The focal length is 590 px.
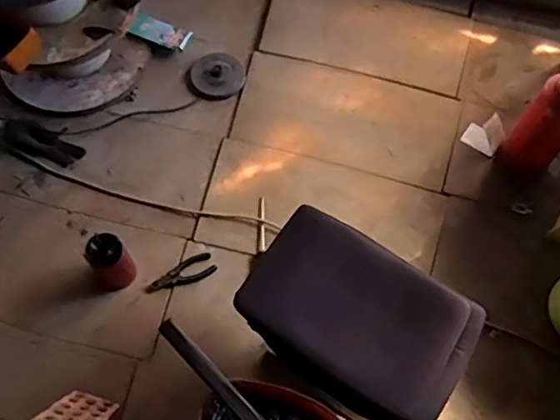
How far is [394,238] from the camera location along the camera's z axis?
4.690ft

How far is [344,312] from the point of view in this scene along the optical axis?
957 mm

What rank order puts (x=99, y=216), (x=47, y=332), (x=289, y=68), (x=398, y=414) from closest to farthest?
1. (x=398, y=414)
2. (x=47, y=332)
3. (x=99, y=216)
4. (x=289, y=68)

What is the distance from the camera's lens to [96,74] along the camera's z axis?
5.223 feet

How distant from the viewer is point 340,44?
166.0 cm

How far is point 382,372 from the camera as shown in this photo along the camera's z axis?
3.109 ft

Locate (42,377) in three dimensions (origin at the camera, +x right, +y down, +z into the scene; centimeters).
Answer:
(-49.9, 35.2, 123.0)

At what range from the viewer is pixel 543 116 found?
4.237 feet

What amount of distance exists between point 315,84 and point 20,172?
2.591 feet

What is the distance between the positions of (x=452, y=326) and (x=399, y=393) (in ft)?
0.478

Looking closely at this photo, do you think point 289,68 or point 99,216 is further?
point 289,68

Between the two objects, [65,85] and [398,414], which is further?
[65,85]

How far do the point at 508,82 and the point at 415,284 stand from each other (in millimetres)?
872

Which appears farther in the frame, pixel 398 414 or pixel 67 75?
pixel 67 75

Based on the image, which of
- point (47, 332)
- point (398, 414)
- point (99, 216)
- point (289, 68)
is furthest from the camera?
point (289, 68)

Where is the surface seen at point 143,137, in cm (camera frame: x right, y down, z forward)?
(-35.2, -18.9, 151.8)

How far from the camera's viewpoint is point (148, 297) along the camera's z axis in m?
1.330

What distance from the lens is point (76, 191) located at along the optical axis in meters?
1.451

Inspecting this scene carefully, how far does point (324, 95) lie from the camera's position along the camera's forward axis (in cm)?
155.2

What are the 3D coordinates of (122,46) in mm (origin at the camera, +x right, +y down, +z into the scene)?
(-434, -450, 1612)

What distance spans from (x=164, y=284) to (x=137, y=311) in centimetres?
8.3

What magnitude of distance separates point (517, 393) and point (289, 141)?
79.1 cm

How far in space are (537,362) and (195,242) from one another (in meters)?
0.811
